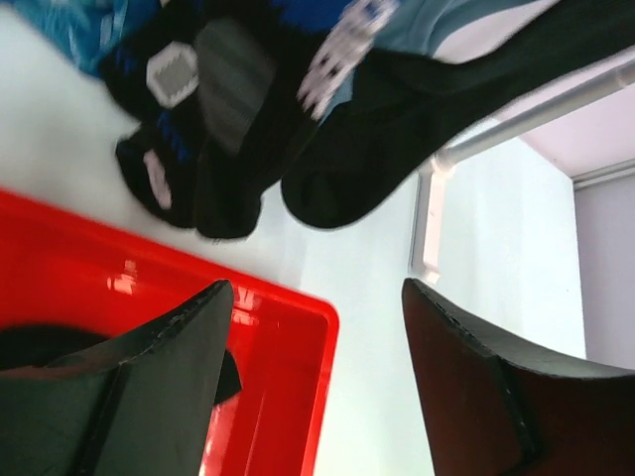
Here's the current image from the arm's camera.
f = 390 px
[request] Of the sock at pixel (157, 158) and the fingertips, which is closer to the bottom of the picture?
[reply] The fingertips.
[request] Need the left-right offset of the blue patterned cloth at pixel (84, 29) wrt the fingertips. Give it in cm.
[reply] Left by 19.5 cm.
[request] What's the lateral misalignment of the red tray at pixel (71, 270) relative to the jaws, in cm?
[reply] Left by 18.8 cm.
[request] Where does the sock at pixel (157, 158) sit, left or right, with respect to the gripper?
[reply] Left.
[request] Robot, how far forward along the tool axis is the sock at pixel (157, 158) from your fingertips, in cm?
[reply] 17.1 cm.
